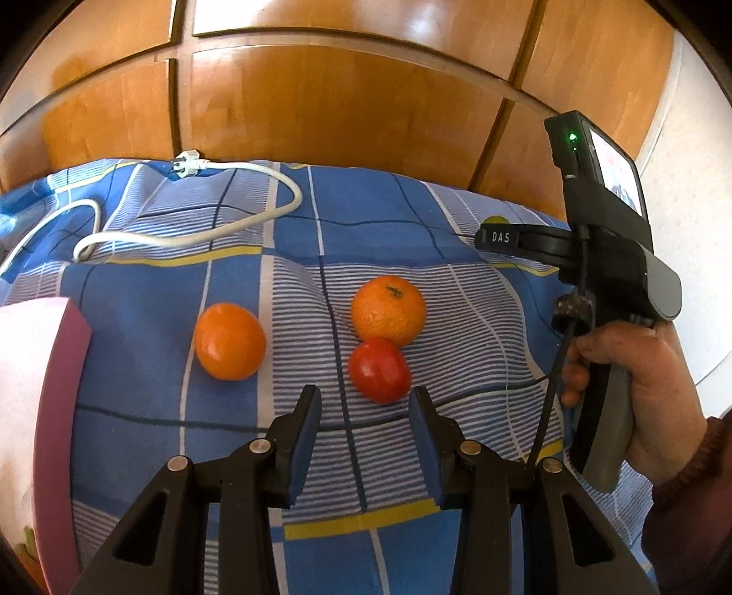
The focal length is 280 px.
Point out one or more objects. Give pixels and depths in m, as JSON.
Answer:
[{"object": "red tomato", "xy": [379, 370], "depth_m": 0.123}, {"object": "orange", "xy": [388, 310], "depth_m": 0.133}]

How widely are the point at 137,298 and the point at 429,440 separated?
0.575ft

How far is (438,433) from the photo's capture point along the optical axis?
8.6cm

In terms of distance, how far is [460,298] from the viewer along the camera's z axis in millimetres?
188

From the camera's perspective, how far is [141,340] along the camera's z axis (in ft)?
0.388

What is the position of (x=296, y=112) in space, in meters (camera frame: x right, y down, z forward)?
(-0.072, -0.222, 0.236)

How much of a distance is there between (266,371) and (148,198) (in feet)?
0.719

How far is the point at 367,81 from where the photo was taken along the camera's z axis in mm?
220

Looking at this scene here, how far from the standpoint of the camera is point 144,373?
109 mm

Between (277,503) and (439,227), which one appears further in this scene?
(439,227)

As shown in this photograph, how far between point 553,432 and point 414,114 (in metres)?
0.338

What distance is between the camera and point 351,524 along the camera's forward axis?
93 mm

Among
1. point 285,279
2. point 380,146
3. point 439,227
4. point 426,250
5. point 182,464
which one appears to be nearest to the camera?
point 182,464

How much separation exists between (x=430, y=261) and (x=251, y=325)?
14.1cm

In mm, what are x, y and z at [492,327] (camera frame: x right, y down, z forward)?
(88, 6, 178)

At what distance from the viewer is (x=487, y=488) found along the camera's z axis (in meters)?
0.059

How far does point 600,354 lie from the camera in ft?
0.363

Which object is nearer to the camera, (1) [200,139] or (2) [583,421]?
(2) [583,421]
